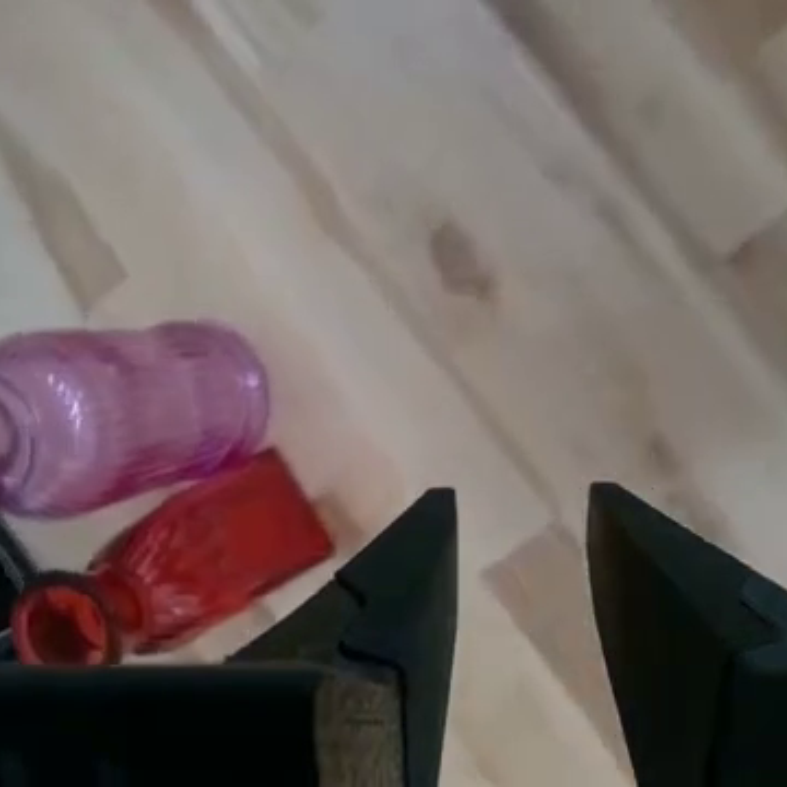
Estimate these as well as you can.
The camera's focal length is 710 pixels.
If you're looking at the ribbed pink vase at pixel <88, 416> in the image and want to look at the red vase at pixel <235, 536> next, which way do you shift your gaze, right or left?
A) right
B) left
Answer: A
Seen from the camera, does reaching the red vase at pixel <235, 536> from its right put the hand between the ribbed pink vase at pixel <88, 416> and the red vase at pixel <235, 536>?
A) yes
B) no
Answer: B
